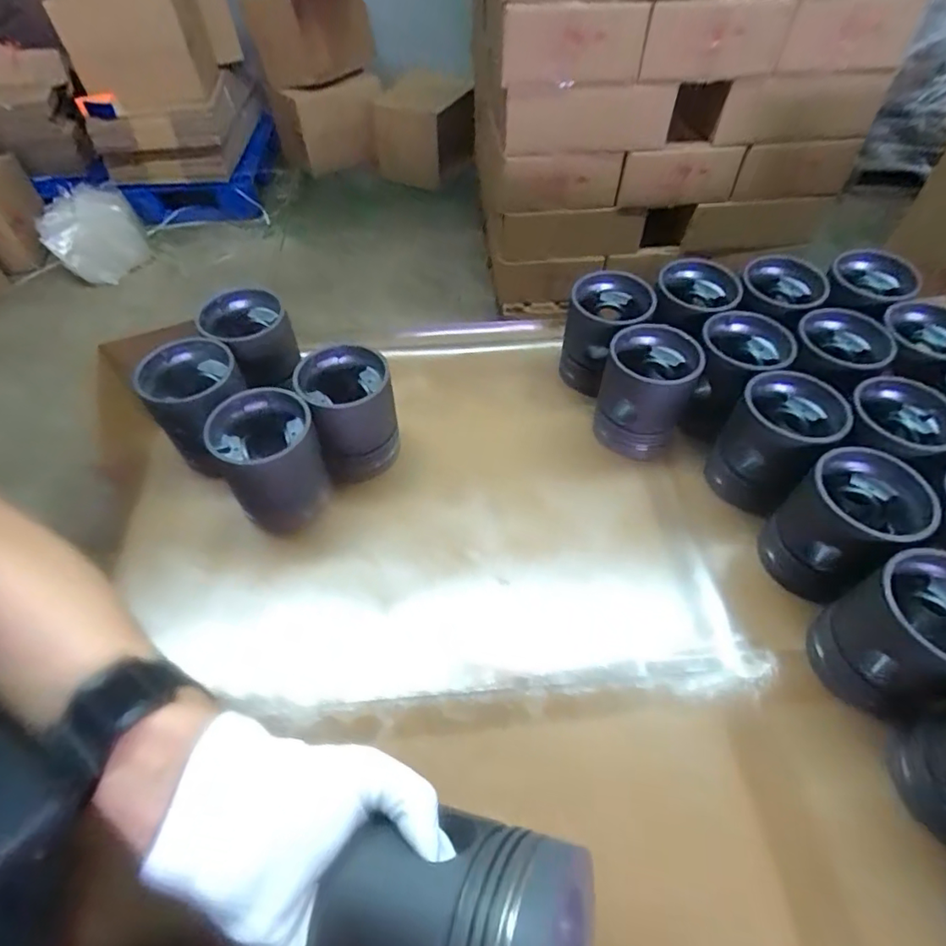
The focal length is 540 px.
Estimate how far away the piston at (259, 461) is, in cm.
52.5
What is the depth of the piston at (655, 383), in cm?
58.6
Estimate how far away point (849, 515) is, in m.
0.432
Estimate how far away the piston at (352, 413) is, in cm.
56.8
